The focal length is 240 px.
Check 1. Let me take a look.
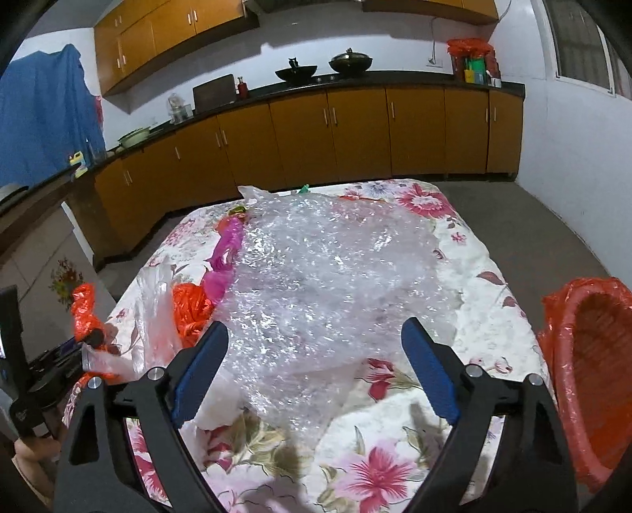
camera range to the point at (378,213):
0.6 ft
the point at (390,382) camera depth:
0.5 ft
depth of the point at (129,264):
4.6 ft
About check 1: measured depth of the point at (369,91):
4.0 ft
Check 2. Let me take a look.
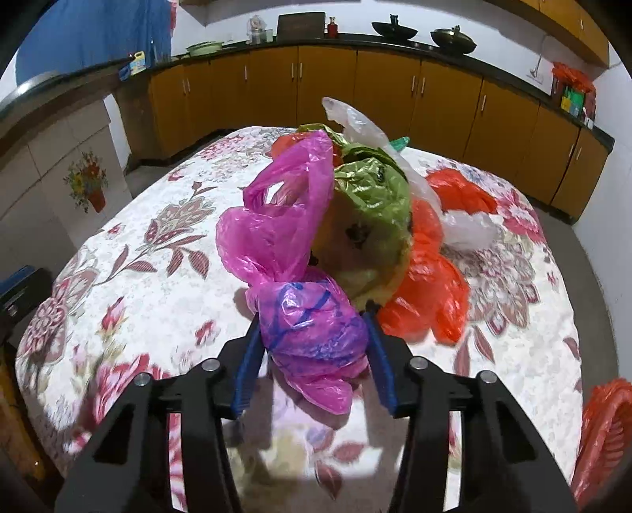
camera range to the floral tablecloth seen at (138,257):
0.6 ft
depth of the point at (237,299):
0.5 ft
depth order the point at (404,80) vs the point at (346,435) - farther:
the point at (404,80)
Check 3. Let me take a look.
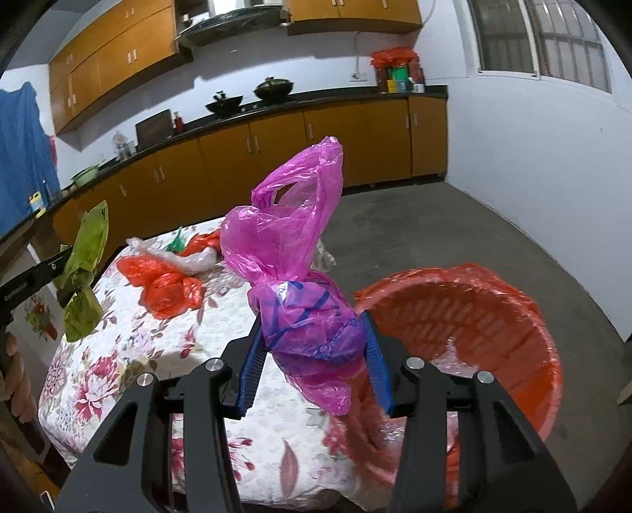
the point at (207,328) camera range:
1.0 ft
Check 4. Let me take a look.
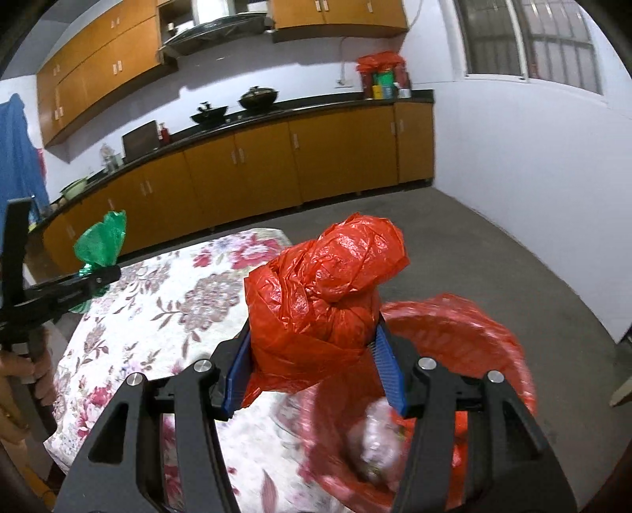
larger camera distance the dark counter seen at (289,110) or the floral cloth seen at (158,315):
the dark counter
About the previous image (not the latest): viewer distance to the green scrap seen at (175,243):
1.5 ft
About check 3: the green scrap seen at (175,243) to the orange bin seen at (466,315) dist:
1.8 ft
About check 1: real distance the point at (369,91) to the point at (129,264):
6.6 ft
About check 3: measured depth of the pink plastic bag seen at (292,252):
0.4 ft
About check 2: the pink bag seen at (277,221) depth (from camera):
0.4 ft
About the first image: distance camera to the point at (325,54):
4.8 ft
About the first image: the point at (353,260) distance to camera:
0.6 ft
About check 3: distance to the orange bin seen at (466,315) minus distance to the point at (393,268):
-2.6 ft
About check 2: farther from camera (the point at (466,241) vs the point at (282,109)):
the point at (282,109)
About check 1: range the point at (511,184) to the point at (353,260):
6.9 ft
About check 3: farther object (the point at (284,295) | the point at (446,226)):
the point at (446,226)
